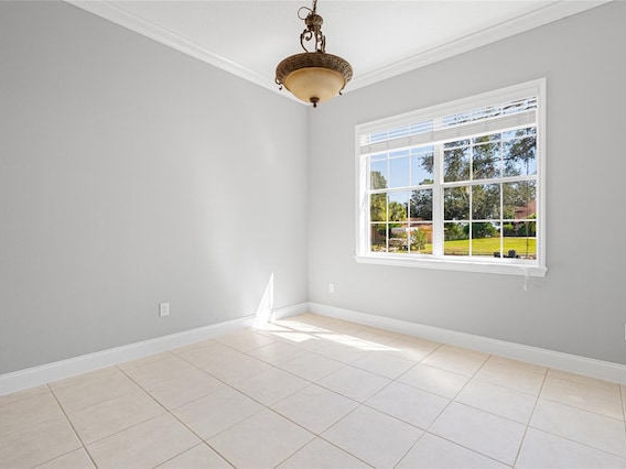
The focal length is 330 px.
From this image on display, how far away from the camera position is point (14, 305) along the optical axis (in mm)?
2419

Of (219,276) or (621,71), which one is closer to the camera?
(621,71)

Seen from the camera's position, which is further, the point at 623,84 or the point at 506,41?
the point at 506,41

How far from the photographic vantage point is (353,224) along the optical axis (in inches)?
161

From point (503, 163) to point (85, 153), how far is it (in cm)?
362

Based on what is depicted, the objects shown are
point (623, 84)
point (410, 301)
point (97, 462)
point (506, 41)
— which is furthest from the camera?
point (410, 301)

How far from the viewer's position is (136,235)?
3.01 m

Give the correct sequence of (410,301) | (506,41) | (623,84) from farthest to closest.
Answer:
1. (410,301)
2. (506,41)
3. (623,84)

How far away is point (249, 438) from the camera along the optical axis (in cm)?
186

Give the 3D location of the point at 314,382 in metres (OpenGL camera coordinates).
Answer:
(0.02, -1.13, -2.52)

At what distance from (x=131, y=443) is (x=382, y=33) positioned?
361 cm

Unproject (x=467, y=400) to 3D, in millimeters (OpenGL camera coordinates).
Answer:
(1053, -1125, -2216)

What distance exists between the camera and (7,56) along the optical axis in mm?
2364

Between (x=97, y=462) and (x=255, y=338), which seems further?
(x=255, y=338)

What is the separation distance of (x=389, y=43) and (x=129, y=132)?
8.36 feet

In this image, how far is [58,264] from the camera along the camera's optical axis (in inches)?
102

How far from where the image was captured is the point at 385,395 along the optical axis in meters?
2.30

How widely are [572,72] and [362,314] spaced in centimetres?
306

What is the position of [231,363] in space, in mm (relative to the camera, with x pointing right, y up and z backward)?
(-699, -1122, -2886)

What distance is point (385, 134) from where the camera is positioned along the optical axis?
3816 mm

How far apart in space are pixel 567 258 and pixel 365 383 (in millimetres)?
1919

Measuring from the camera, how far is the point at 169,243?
3223 mm

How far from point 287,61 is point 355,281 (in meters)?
2.75
